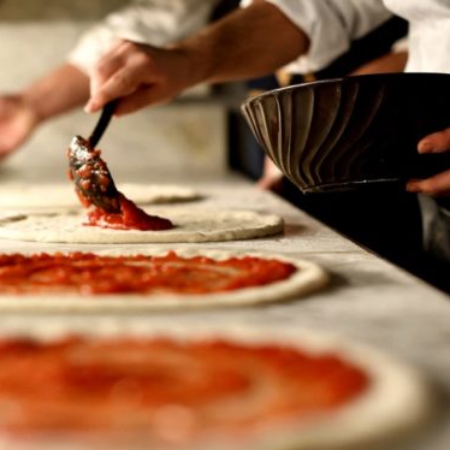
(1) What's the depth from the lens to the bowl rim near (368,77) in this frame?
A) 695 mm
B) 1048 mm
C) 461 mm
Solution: B
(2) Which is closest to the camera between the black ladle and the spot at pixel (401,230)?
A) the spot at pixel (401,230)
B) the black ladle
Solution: B
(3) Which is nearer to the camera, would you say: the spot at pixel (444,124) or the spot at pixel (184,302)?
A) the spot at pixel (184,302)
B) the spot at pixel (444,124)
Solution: A
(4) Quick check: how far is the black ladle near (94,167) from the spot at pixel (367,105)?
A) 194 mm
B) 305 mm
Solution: B
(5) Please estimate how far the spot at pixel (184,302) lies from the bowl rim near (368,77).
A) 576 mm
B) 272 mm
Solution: B
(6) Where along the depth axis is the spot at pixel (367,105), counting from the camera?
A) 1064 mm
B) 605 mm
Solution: A
